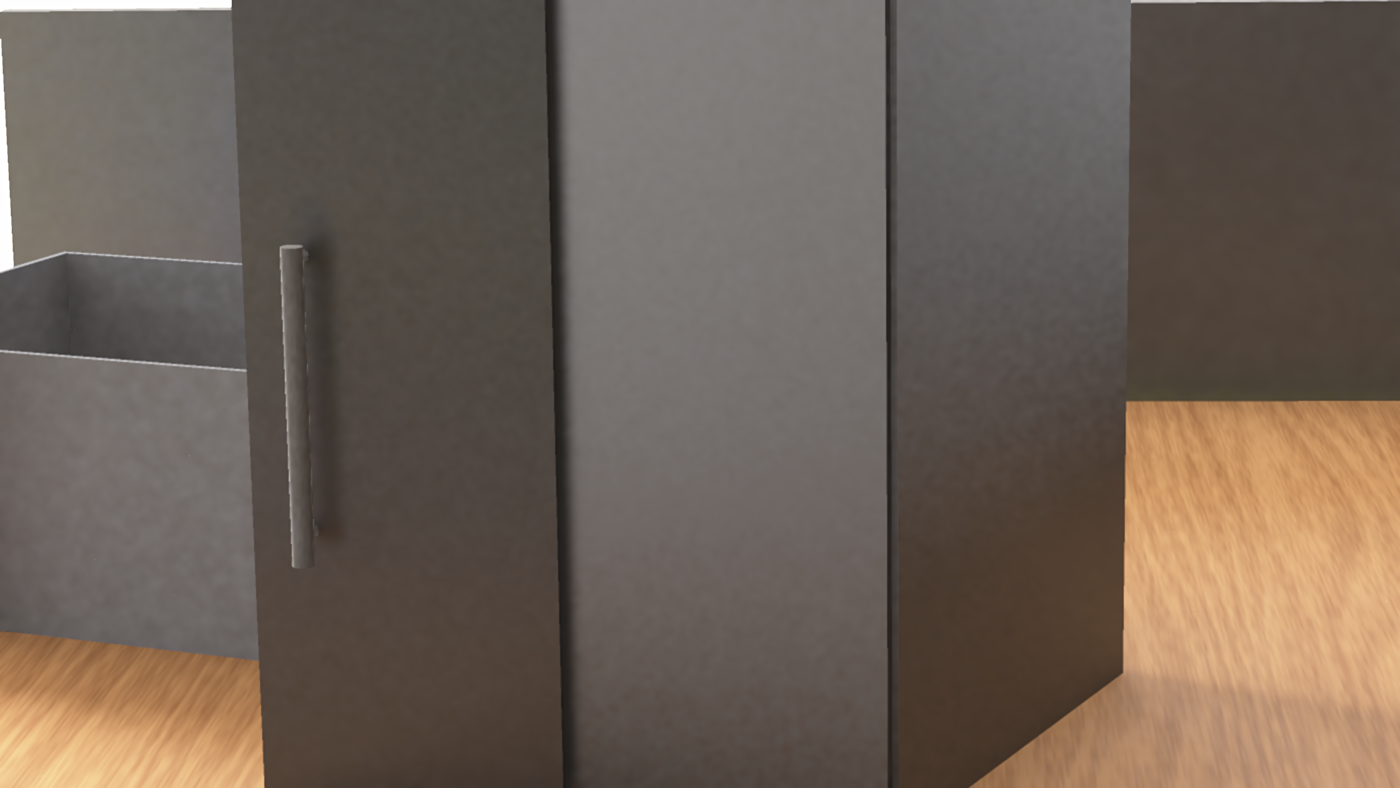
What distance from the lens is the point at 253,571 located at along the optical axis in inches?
80.47

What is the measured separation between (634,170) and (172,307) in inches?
28.65

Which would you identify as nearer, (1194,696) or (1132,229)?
(1194,696)

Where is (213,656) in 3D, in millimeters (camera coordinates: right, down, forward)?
(-281, 152, 2066)

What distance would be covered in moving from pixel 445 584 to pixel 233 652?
311mm

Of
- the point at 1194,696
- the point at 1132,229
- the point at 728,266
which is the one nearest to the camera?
the point at 728,266

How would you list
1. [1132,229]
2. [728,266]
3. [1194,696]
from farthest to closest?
[1132,229] → [1194,696] → [728,266]

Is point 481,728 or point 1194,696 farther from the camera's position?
point 1194,696

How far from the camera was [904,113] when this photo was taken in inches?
65.85

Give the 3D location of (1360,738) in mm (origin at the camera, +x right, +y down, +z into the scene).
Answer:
(349, 182, 1886)

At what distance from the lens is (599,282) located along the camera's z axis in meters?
1.750

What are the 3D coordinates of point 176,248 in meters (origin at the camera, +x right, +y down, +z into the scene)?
(-0.403, -0.112, 2.752)

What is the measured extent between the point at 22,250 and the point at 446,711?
42.14 inches

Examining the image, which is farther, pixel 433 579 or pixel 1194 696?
pixel 1194 696

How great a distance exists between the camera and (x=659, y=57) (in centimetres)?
171.1

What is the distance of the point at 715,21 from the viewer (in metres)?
1.693

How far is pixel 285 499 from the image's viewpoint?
70.14 inches

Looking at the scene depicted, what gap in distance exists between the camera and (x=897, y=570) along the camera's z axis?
5.618 ft

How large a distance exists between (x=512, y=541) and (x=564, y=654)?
66mm

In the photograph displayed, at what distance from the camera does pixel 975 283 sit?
1767 mm

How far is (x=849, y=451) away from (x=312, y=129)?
1.003 feet

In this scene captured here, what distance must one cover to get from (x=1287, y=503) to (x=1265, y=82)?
1.395 feet

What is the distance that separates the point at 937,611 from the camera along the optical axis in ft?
5.774
